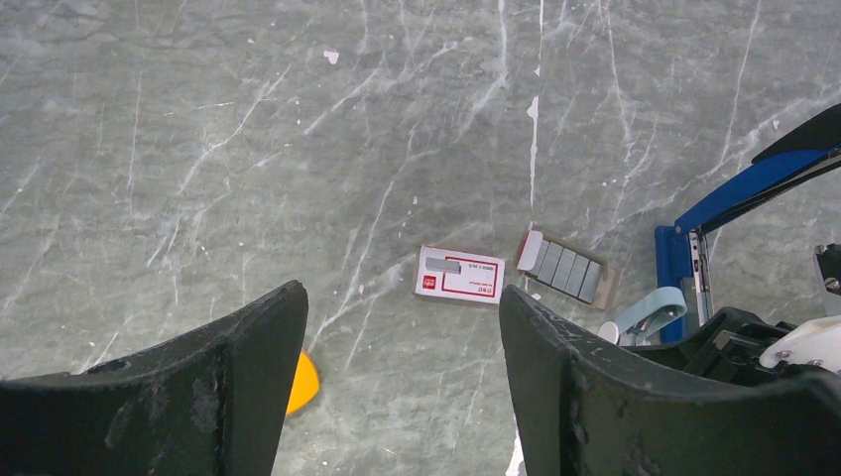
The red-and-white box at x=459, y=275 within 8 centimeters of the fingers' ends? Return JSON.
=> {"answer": false}
